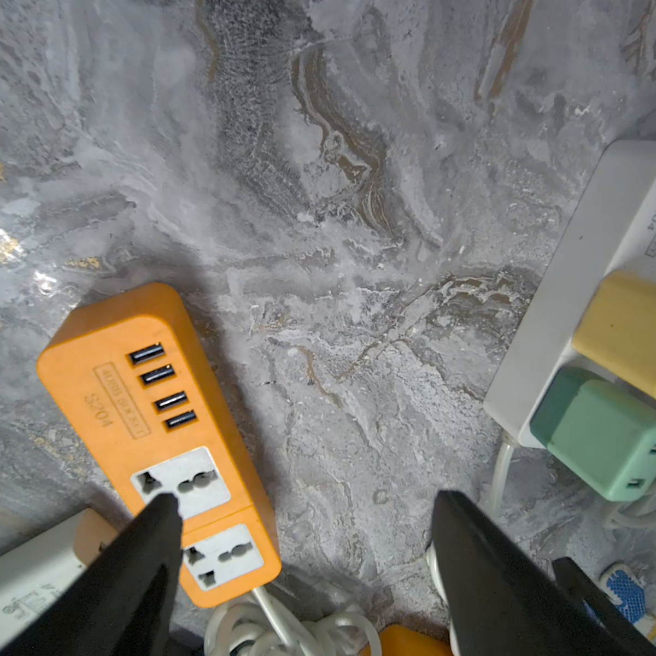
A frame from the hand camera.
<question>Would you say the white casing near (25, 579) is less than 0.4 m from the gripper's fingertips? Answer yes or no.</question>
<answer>Yes</answer>
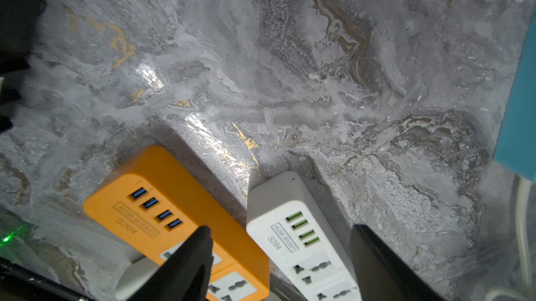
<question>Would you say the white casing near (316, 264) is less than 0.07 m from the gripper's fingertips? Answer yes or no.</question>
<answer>No</answer>
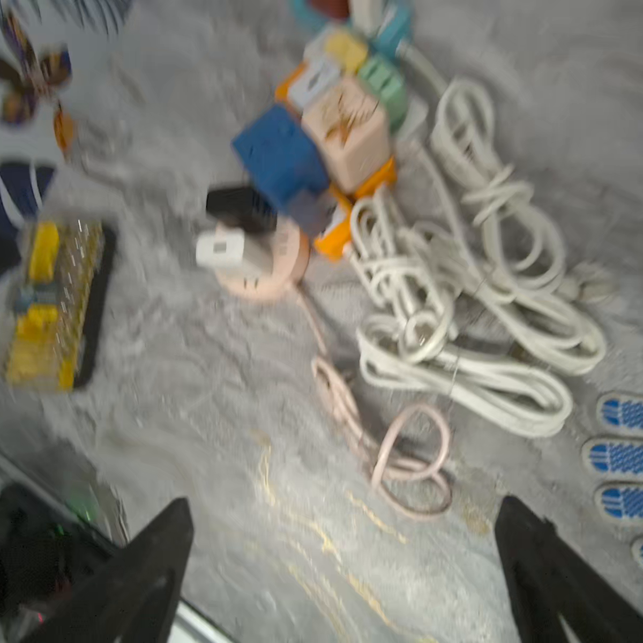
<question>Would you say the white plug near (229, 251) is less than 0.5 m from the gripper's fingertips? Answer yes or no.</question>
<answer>Yes</answer>
